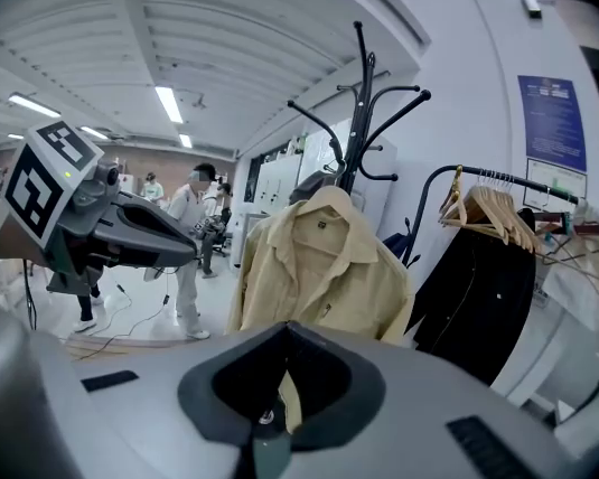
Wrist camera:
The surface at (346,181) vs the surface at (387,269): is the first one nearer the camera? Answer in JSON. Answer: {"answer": false}
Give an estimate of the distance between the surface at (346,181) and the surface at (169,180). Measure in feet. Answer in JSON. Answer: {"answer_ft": 16.4}
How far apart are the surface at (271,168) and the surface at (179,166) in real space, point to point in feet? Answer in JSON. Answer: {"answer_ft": 12.8}
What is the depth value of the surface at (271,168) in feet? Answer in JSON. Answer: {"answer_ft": 4.8}
